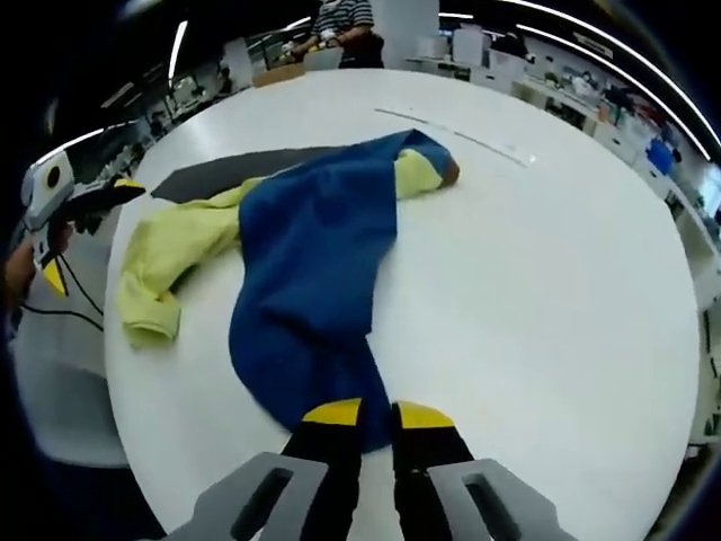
Operator: How much is the distance from the spot at pixel 249,444 to the garment located at 304,272? Roughly is fine.
Robot: 12 cm.
Operator: How much is the distance from the spot at pixel 402,422 to the round white table located at 542,282? Roughly is fine.
Robot: 15 cm.
Operator: How much is the distance from the spot at pixel 566,283 to the spot at pixel 255,415? Roughly is fine.
Robot: 25 cm.
Operator: How much is the distance from the spot at pixel 461,150 to the spot at pixel 461,400? Roughly is fine.
Robot: 29 cm.
Operator: I want to know how far the spot at pixel 255,415 is from the camera. Roughly is fine.
Robot: 12 cm.
